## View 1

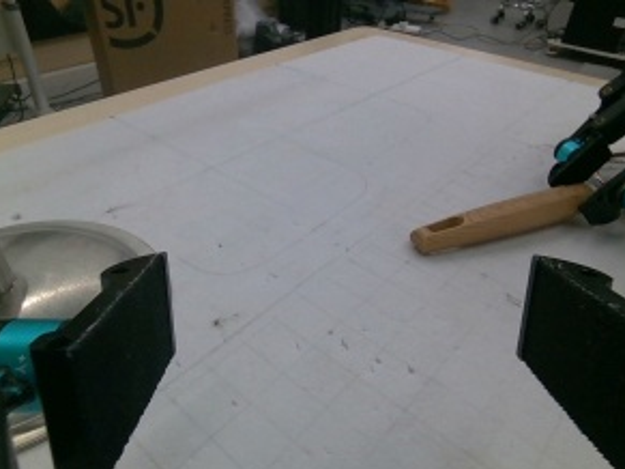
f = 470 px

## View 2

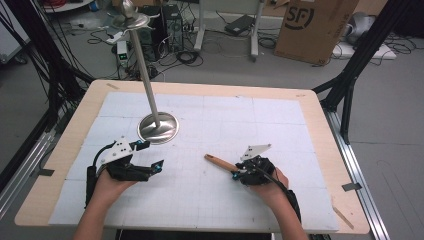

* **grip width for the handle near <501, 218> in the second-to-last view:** 2.2cm.
